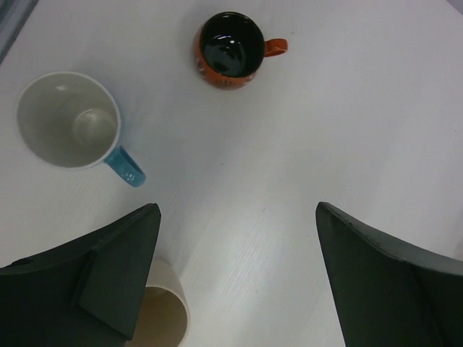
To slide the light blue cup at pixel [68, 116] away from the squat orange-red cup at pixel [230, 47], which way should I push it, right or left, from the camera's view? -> Left.
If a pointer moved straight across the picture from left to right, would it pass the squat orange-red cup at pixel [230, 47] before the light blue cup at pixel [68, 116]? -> No.
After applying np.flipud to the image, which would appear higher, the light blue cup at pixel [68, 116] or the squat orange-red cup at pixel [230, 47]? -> The light blue cup.
